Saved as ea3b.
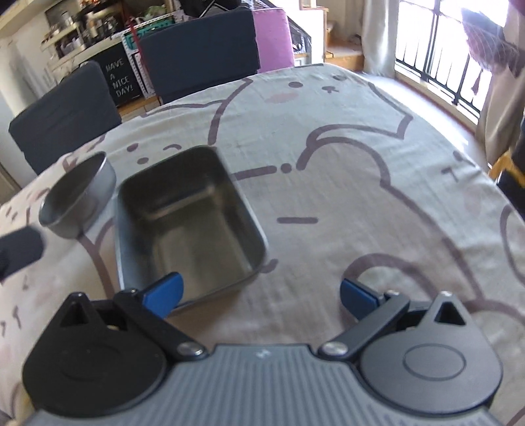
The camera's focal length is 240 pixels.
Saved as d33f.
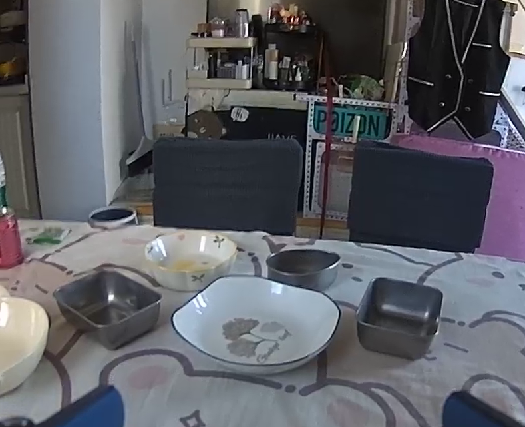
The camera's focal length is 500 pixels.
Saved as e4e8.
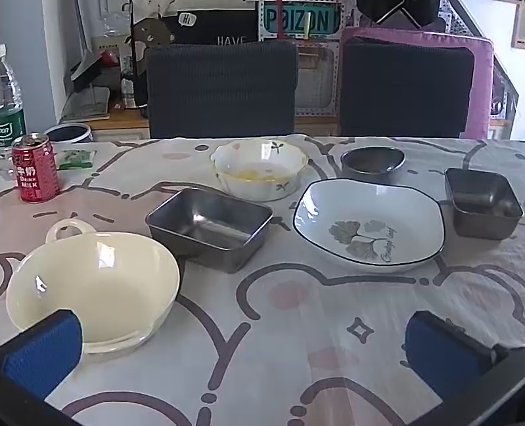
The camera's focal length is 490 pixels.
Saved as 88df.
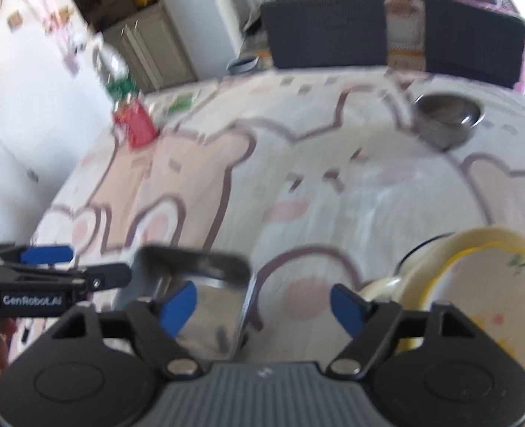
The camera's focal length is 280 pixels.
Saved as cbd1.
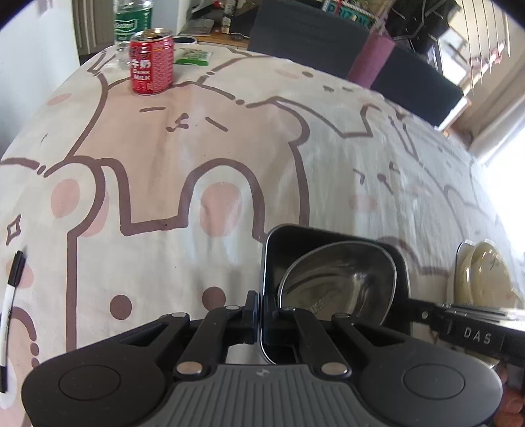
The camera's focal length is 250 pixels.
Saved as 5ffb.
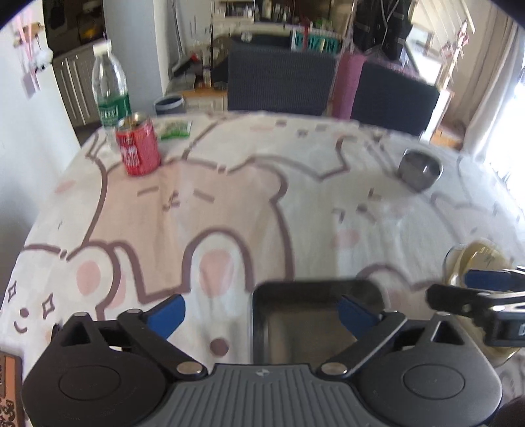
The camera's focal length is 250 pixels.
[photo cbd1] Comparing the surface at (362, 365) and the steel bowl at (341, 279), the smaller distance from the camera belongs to the surface at (362, 365).
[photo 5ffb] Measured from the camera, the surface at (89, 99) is 155.7 cm away.
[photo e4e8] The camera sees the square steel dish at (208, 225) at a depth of 64.6 cm.
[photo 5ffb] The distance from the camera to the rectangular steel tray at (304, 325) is 24.6 cm.
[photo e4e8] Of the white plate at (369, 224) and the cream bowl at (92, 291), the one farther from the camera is the white plate.
